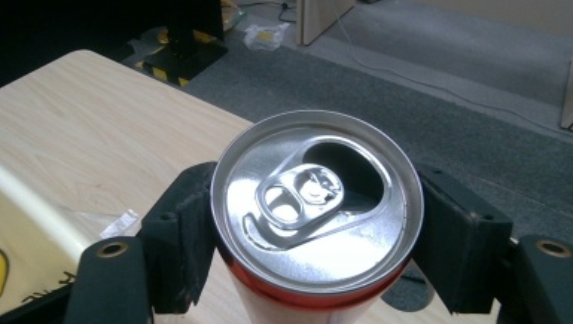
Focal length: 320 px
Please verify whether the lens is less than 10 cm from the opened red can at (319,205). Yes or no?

yes

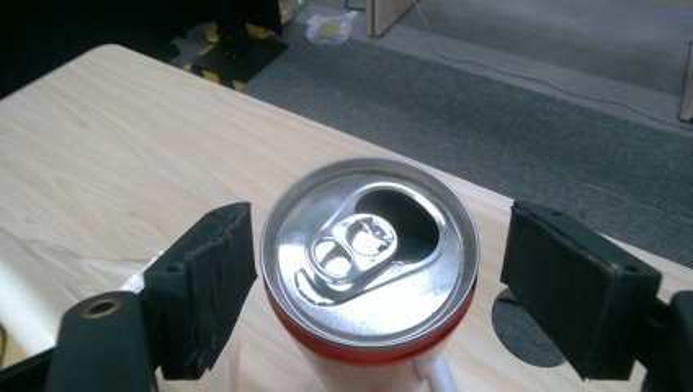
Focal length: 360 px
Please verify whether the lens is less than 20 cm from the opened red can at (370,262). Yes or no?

yes

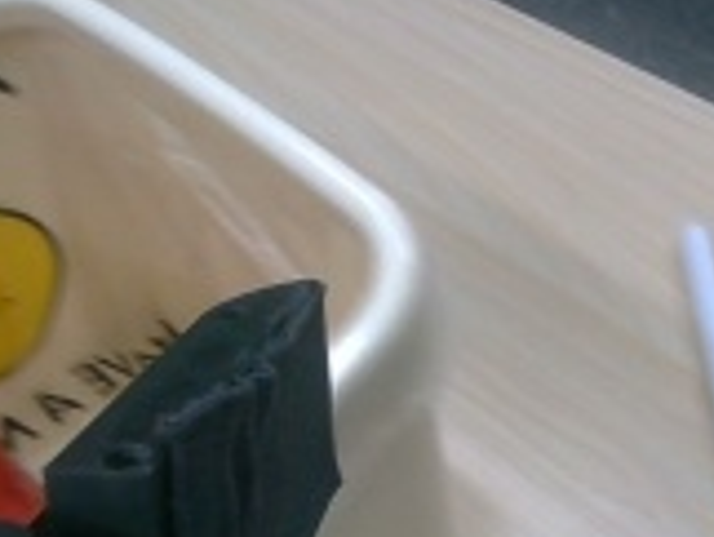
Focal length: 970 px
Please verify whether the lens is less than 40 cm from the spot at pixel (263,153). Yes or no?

yes

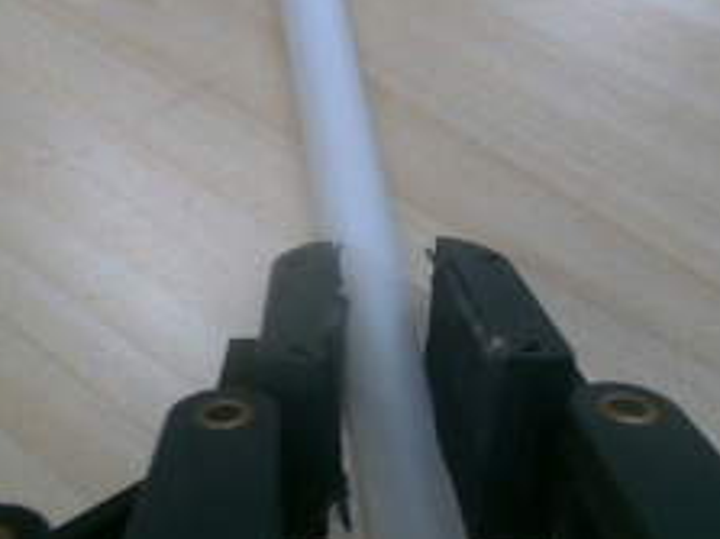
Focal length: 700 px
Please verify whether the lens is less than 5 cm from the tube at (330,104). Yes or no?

no

